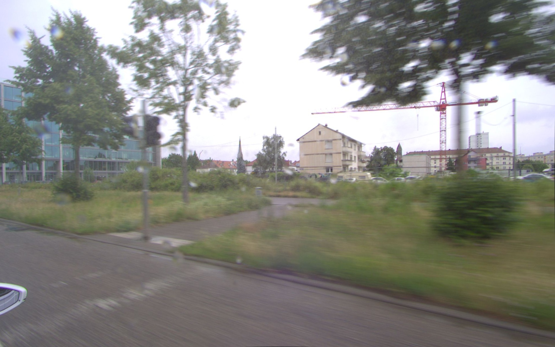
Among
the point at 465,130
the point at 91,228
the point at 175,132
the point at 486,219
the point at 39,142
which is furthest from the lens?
the point at 39,142

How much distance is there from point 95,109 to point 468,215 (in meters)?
17.6

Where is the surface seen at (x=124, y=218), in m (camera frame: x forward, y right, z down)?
(8.62, -4.65, 1.16)

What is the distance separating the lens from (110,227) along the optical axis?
28.4 ft

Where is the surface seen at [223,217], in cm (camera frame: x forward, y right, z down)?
(1102, -212, 143)

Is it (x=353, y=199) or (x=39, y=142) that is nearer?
(x=353, y=199)

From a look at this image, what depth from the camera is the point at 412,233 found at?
23.9ft

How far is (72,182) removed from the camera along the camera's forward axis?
17.4 metres

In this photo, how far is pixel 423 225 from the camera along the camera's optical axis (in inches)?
333

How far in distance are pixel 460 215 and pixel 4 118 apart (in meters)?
38.3

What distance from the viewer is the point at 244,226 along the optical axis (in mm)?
6809

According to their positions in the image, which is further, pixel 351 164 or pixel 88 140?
pixel 351 164

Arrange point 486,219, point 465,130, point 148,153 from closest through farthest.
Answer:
point 486,219
point 465,130
point 148,153

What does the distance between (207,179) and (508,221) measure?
72.0 feet

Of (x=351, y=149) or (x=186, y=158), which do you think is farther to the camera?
(x=351, y=149)

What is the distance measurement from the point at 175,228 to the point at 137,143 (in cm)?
280

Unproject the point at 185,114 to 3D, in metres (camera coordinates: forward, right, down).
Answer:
(12.07, -3.92, -2.64)

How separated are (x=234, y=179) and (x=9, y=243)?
58.5 feet

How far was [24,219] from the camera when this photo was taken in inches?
418

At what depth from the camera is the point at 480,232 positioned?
6.05 metres

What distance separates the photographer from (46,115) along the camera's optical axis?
52.0ft

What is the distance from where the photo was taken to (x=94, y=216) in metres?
9.62

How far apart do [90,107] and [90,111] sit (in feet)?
1.38
